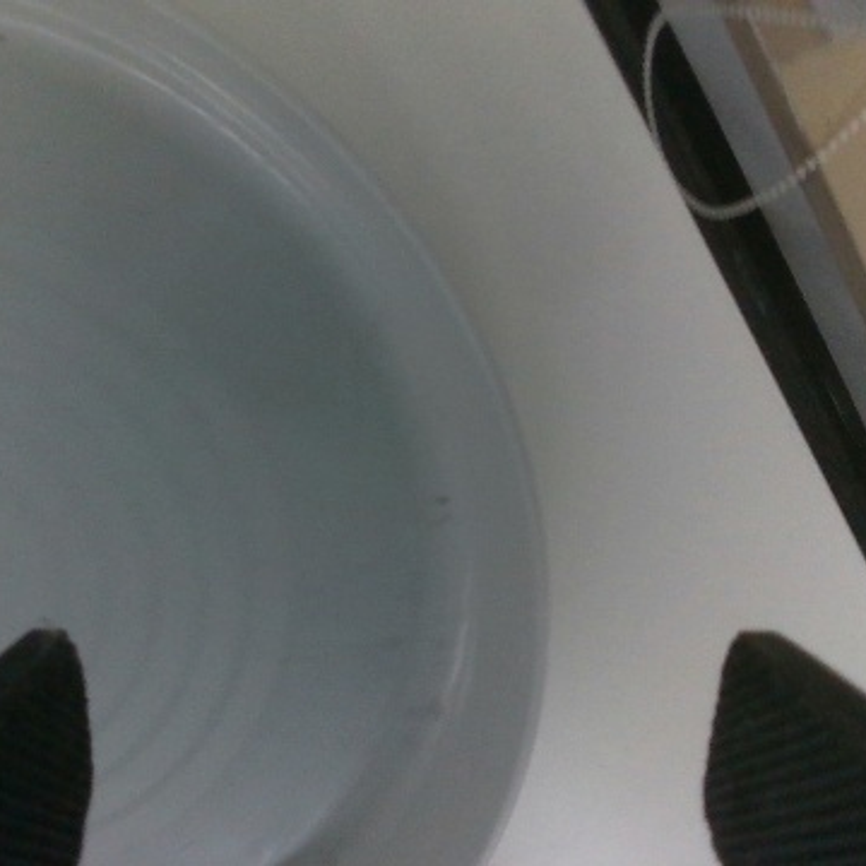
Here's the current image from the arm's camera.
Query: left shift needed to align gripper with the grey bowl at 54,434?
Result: Yep.
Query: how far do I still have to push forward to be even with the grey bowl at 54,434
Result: Approx. 5.5 cm.
